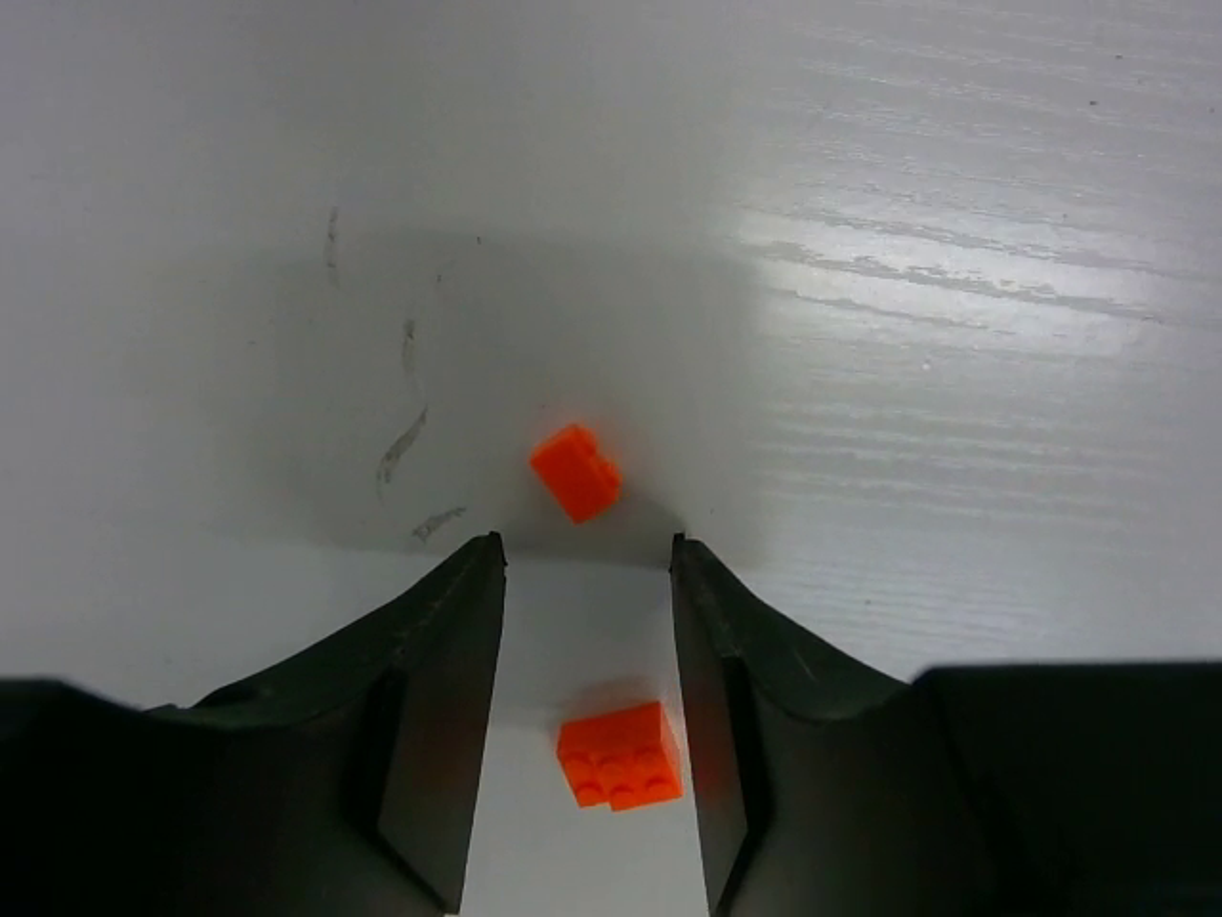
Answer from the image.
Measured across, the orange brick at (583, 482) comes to 1.2 cm.
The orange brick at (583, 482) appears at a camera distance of 14.2 cm.
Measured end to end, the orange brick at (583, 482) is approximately 1.7 cm.
